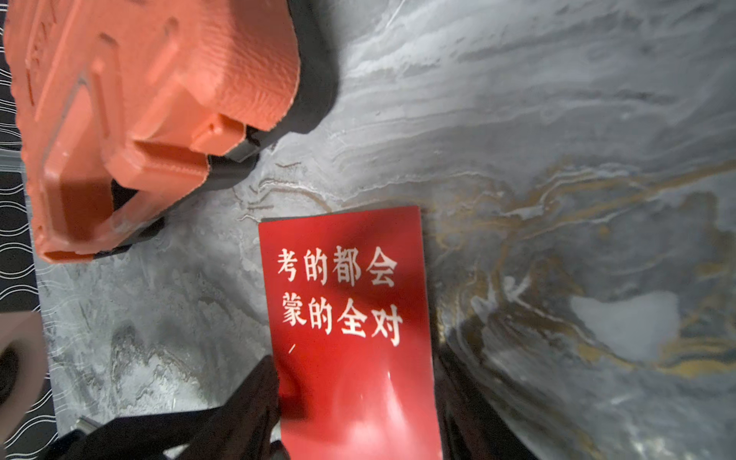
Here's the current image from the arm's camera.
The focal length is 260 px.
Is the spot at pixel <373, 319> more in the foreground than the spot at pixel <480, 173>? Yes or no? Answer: No.
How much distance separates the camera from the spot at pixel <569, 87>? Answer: 7.3cm, roughly.
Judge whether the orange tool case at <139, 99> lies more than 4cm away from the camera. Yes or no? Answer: Yes.
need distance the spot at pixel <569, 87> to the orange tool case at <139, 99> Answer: I'd say 13.4cm.
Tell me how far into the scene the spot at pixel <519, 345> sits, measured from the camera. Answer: 8.3cm.
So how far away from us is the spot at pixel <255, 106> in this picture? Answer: About 8.3cm from the camera.
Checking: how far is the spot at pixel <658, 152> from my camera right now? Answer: 6.5cm.
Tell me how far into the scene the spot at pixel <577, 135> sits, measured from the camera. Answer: Maybe 7.3cm.
